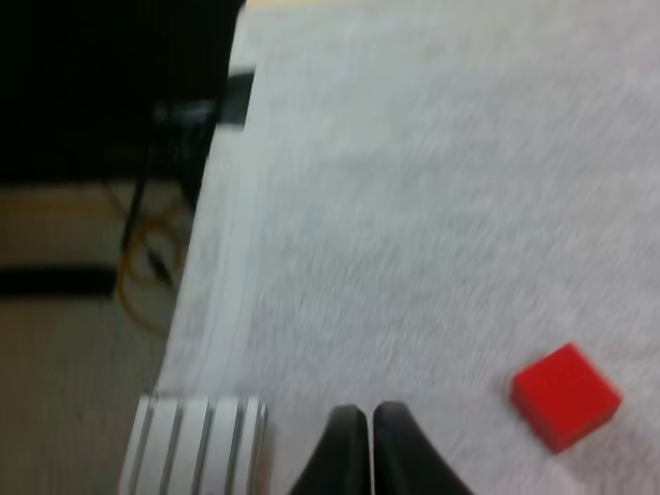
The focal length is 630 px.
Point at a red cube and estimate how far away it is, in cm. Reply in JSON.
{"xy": [566, 396], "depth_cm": 32.6}
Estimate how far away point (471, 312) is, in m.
0.401
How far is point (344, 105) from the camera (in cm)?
51.9
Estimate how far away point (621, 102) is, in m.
0.467
